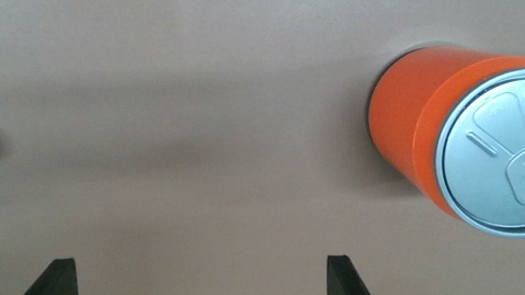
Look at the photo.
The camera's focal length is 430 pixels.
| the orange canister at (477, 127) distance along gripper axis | 23.1 centimetres |
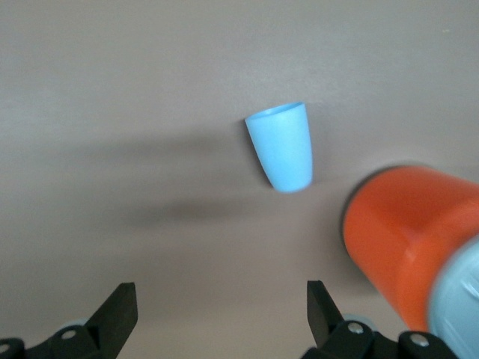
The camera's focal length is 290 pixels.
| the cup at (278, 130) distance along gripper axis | 19.6 centimetres |
